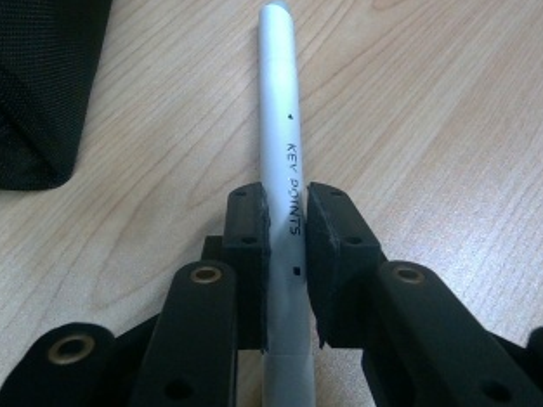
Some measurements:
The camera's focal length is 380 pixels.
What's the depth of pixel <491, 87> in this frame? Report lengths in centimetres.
14.0 cm
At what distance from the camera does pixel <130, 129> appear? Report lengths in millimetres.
125 mm
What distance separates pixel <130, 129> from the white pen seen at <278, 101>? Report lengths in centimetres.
5.3 cm
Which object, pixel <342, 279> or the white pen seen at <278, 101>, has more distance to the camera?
The white pen seen at <278, 101>
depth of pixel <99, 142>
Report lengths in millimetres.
122 mm
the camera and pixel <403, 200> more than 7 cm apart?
Yes
